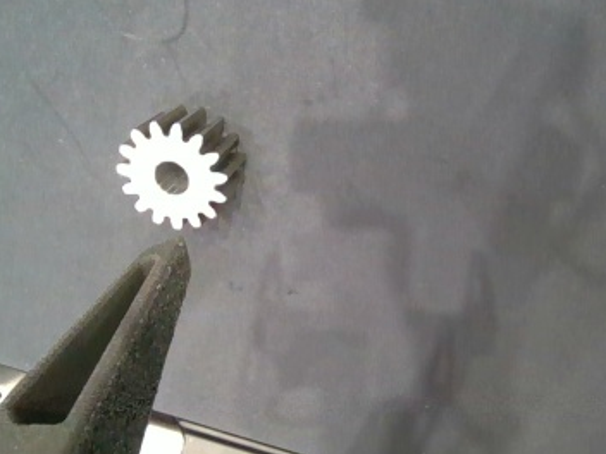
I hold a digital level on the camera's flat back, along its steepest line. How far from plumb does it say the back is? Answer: ~62°.
